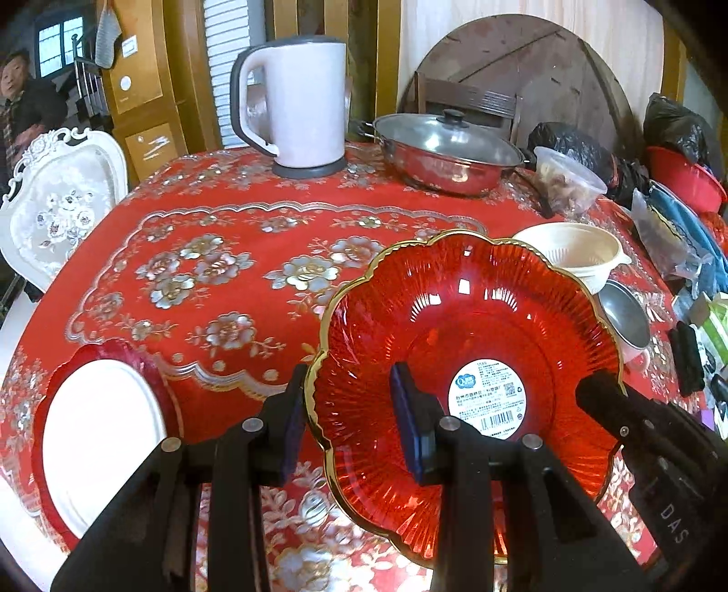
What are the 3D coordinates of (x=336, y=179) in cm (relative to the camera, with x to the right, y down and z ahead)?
(-2.3, -19.7, 43.7)

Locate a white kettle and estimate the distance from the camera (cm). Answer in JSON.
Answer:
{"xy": [298, 104], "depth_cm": 34.9}

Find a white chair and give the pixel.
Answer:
(59, 209)

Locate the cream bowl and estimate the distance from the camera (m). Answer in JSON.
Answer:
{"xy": [578, 255], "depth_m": 0.273}

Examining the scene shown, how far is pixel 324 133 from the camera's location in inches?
15.71

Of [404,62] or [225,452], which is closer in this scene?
[225,452]

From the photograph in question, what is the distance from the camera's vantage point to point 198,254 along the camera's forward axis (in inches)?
12.39

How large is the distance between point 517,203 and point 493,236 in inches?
5.73

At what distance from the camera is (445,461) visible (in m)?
0.067

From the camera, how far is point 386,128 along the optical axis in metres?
0.432

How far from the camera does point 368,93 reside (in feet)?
2.715

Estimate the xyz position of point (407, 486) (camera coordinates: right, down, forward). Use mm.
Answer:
(24, 79, 98)

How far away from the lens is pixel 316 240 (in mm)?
329

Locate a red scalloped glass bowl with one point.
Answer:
(473, 328)

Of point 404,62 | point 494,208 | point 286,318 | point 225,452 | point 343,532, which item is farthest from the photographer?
point 404,62

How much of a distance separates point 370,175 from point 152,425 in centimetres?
45.8

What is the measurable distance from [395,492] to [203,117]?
123.1 centimetres

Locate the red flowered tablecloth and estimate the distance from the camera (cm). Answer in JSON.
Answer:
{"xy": [219, 273], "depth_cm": 29.6}

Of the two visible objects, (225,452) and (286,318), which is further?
(286,318)

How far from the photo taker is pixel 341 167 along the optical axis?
462mm

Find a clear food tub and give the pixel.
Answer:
[568,182]

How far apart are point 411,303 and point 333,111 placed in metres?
0.389

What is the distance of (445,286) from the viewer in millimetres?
147
